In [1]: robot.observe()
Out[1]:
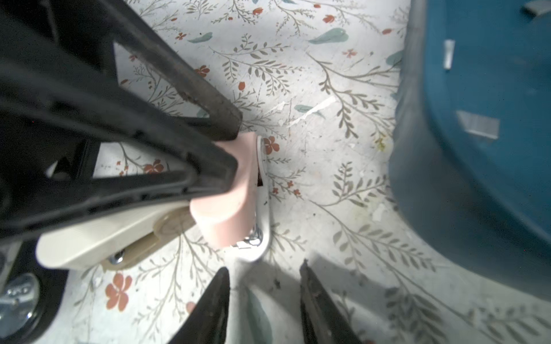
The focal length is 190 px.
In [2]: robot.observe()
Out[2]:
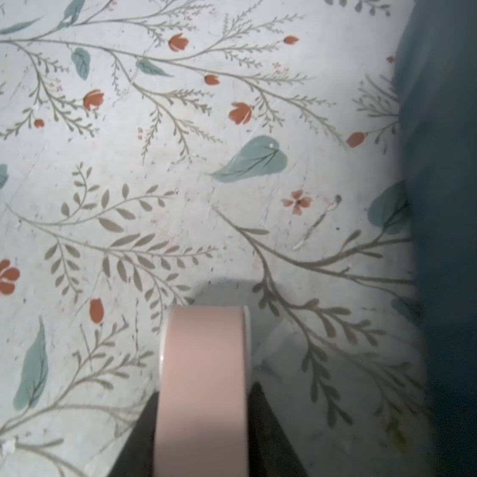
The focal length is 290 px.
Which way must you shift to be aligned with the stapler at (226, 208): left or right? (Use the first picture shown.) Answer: Left.
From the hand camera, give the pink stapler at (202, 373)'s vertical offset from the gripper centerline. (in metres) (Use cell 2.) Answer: Up: 0.027m.
